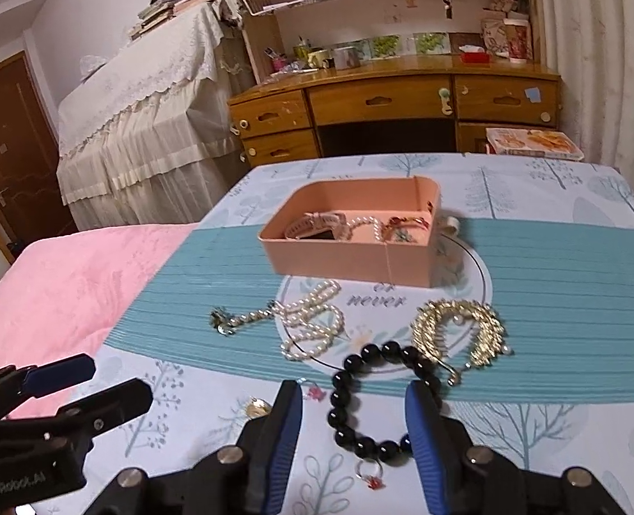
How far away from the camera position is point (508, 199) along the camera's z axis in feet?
1.241

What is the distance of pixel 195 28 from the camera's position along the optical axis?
45.88 inches

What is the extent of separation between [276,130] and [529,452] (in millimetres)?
1284

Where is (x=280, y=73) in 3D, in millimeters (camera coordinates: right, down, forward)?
(-181, -839, 1394)

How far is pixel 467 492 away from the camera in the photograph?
0.190 ft

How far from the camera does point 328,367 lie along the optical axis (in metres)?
0.258

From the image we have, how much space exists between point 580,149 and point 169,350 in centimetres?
106.9

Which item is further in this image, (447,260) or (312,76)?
(312,76)

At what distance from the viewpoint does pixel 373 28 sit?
4.324 feet

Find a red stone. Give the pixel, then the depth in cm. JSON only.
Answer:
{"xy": [371, 474], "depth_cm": 18.2}

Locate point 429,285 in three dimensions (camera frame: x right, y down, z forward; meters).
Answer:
(0.100, 0.024, 0.295)

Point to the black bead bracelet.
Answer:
(380, 402)

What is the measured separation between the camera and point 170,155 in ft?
4.514

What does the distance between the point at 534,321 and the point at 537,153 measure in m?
0.661

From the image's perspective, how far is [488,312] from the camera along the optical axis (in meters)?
0.244

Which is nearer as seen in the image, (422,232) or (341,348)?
(341,348)

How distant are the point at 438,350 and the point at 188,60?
4.853ft

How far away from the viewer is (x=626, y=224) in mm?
288

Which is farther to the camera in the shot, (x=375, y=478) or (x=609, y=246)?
(x=609, y=246)
